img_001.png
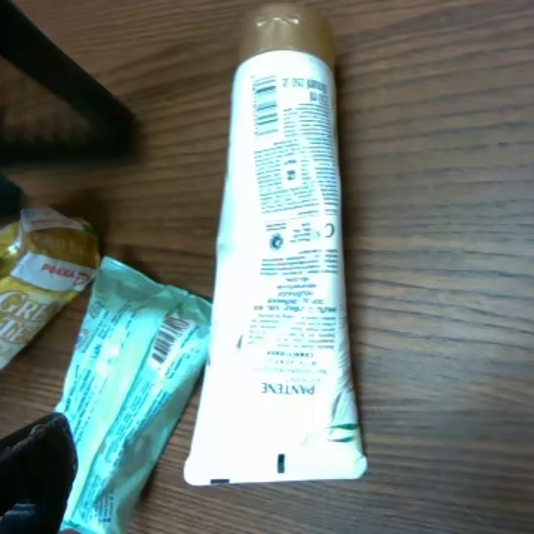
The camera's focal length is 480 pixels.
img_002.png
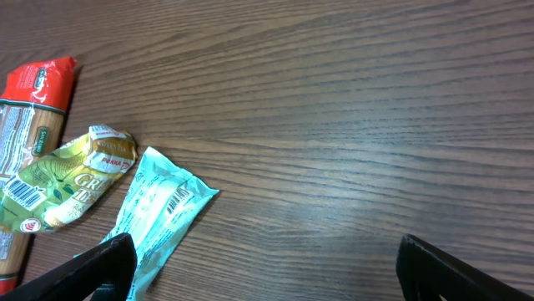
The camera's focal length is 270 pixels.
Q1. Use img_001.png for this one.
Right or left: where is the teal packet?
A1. Left.

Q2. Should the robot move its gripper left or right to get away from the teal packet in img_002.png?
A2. Right.

